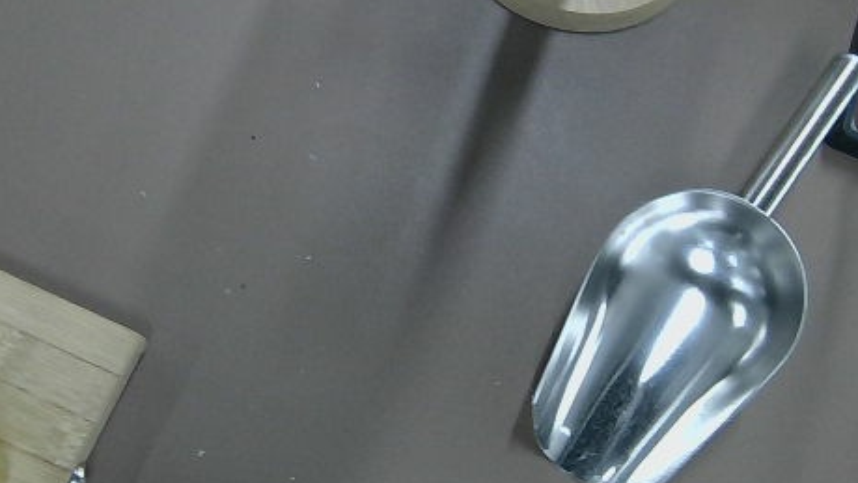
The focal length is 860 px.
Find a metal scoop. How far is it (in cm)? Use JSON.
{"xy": [676, 347], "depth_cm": 40.2}
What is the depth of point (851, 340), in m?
0.437
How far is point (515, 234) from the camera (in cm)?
43.4
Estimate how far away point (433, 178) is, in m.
0.437
